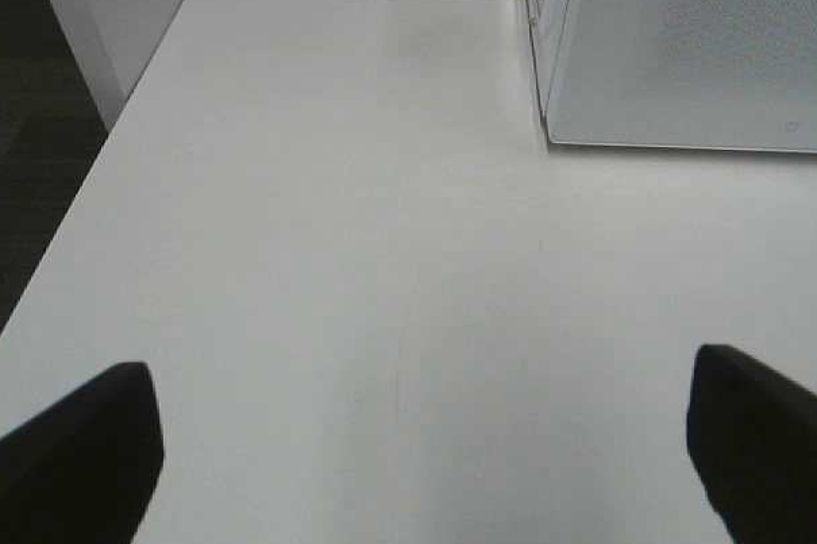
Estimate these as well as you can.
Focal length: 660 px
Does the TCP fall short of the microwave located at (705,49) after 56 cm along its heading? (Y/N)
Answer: N
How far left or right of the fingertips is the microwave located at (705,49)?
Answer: 19.8 cm right
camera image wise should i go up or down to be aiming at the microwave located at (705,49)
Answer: up
